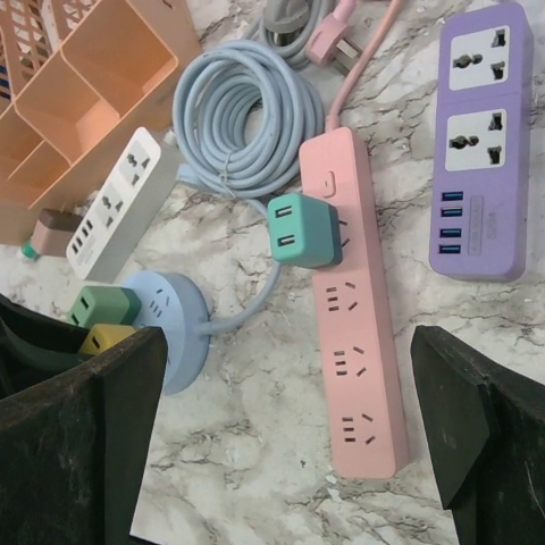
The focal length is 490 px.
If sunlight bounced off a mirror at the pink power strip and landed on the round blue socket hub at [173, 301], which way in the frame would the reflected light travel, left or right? Left
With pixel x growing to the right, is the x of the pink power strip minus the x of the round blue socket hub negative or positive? Positive
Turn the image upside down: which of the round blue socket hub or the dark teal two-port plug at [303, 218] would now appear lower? The dark teal two-port plug
